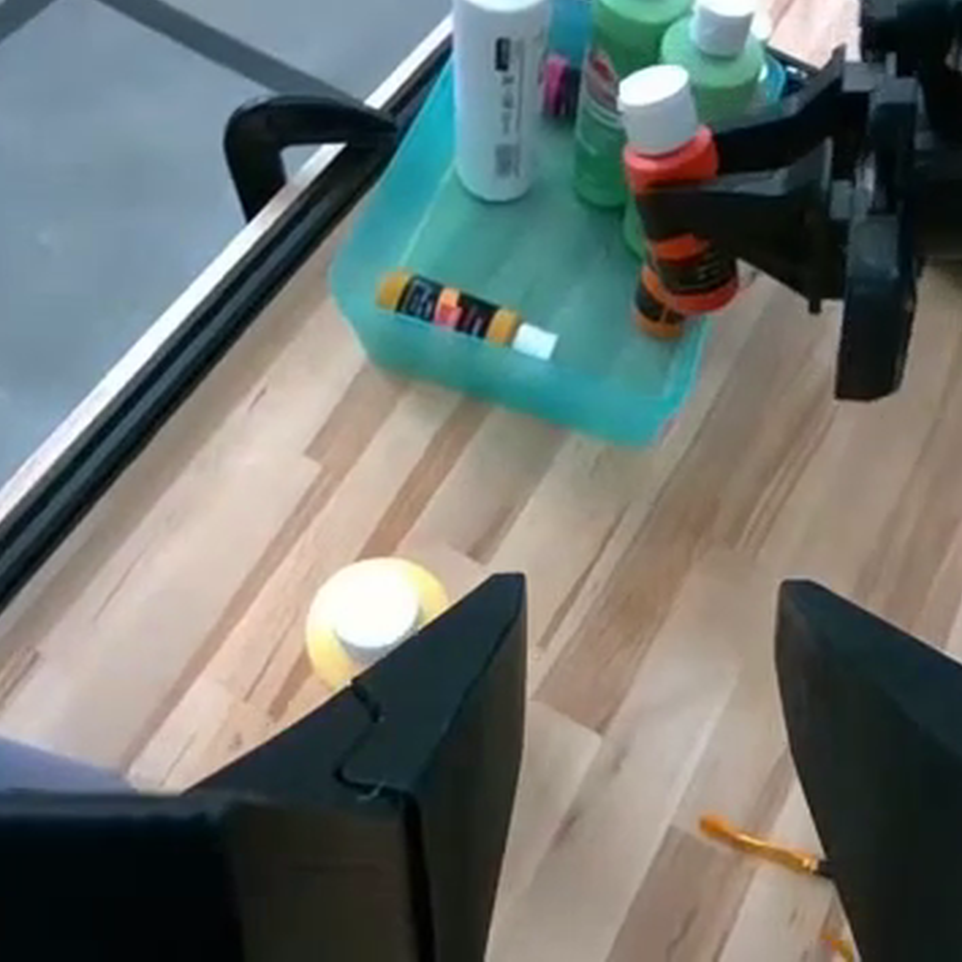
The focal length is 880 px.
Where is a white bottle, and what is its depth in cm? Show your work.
Position in the image: (498, 93)
Edges: (457, 93), (542, 93)
Size in the image = 542 − 457 = 85 px
Physical size ≈ 4.5 cm
Distance = focal length × physical size ÷ size in the image = 880 × 4.5 ÷ 85 = 46.6 cm
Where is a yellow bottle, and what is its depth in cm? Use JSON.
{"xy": [463, 313], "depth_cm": 44.3}
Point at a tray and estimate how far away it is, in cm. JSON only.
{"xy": [514, 351], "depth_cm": 42.4}
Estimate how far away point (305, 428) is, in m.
0.465
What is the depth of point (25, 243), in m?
1.487
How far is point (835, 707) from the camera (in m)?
0.086
